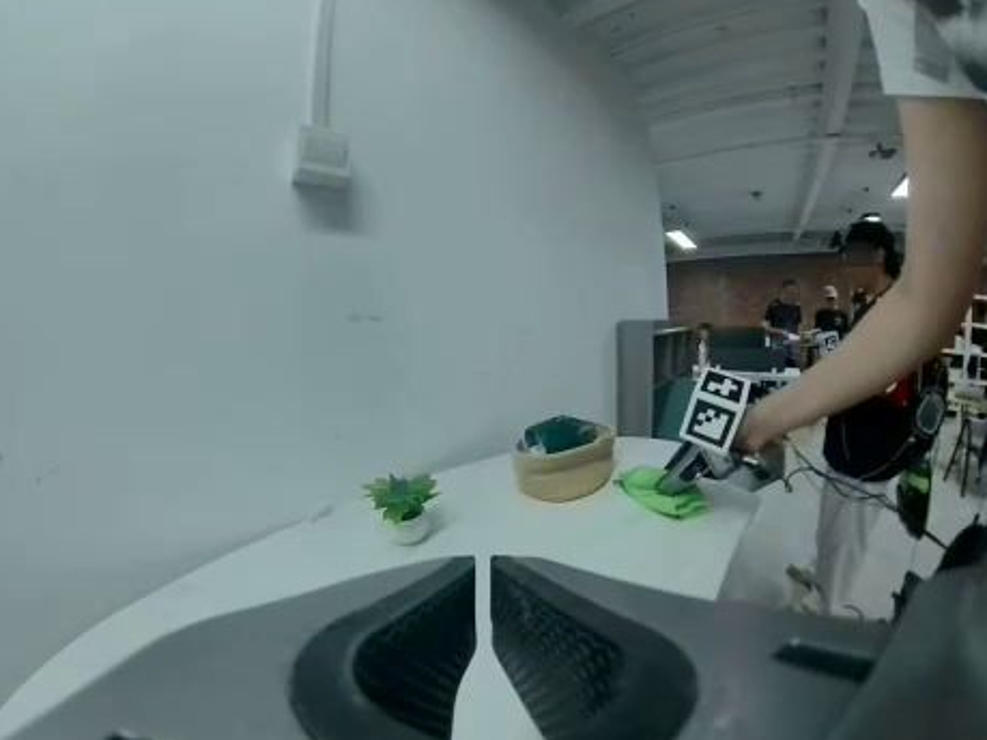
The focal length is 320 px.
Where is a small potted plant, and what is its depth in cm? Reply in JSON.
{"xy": [398, 495], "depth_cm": 41.7}
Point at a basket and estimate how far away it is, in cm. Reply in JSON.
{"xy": [551, 478], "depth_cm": 50.1}
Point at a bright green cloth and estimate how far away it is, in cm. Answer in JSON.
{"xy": [637, 480], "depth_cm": 48.4}
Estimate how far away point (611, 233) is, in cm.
120.0
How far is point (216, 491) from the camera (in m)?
0.394
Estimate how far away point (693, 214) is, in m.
3.761
